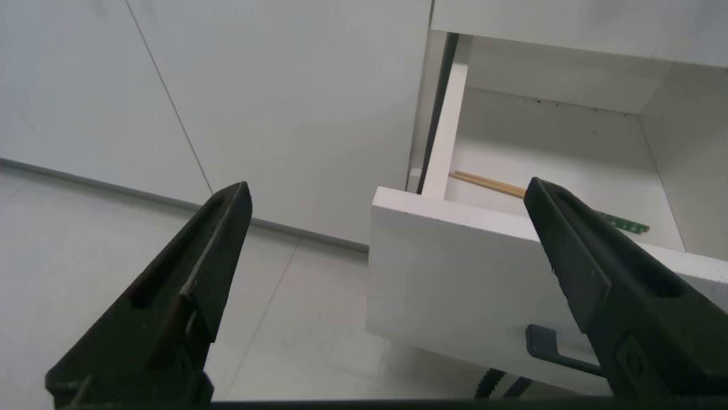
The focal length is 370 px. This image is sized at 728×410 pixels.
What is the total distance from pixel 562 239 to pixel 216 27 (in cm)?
45.6

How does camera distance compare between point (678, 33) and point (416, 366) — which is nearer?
point (678, 33)

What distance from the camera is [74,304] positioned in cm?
68.8

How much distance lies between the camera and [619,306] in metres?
0.080

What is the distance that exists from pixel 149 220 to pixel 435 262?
0.748m

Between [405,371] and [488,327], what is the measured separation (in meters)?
0.349

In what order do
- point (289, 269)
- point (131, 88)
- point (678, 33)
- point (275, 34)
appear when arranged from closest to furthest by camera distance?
point (678, 33)
point (275, 34)
point (131, 88)
point (289, 269)

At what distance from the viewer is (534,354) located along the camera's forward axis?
0.886 feet

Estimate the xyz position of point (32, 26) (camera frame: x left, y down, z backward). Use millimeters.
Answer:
(446, -252, -497)

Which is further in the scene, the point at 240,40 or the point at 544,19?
the point at 240,40

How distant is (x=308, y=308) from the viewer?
2.175 ft

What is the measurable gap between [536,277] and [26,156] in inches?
37.85

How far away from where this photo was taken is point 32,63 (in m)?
0.548

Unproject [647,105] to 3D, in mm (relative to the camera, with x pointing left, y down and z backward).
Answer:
(-426, -156, -533)

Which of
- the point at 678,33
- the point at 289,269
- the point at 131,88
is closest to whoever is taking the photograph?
the point at 678,33

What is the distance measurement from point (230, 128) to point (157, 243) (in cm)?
37.4

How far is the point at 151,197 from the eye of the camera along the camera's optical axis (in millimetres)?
830

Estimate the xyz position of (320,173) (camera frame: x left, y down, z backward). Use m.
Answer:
(0.061, -0.057, -0.567)

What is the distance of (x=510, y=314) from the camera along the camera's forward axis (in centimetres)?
27.5

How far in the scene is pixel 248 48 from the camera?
0.440 meters

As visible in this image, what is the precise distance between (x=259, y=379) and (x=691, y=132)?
0.692 meters

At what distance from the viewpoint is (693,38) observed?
0.316 metres

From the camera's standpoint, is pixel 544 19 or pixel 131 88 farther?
pixel 131 88
